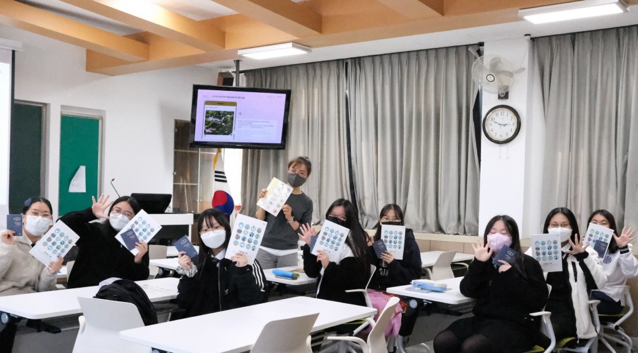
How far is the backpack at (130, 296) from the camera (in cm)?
300.4
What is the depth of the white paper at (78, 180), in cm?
705.1
